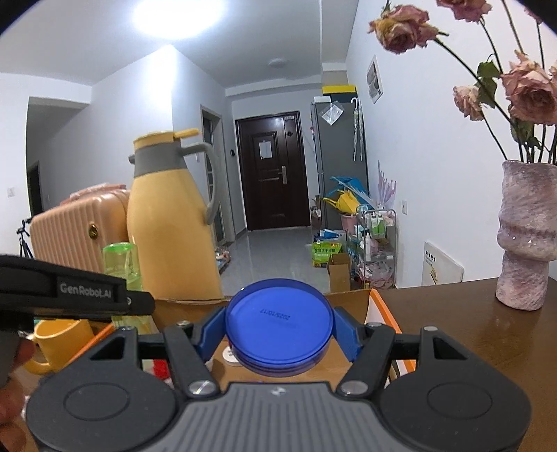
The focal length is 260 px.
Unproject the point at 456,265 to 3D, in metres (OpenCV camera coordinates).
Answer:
(0.736, 0.059, 0.896)

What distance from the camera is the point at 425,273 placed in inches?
48.16

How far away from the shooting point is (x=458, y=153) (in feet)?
2.614

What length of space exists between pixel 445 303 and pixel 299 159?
433.5 cm

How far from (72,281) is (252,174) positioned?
4.696 meters

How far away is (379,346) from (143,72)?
3396mm

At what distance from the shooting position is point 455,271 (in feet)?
2.940

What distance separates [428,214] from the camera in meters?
1.200

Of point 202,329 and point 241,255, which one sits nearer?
point 202,329

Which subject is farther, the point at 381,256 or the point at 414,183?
the point at 381,256

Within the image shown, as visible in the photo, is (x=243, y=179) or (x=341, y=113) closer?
(x=341, y=113)

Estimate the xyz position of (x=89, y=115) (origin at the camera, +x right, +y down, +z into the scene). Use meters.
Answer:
(-2.512, -1.801, 2.384)

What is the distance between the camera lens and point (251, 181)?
4587 mm

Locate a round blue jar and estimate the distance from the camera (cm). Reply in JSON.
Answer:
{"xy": [277, 325], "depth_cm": 13.4}

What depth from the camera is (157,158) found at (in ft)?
1.115

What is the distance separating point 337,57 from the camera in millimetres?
2656

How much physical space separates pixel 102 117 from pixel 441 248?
3682 mm

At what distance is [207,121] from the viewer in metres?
3.432
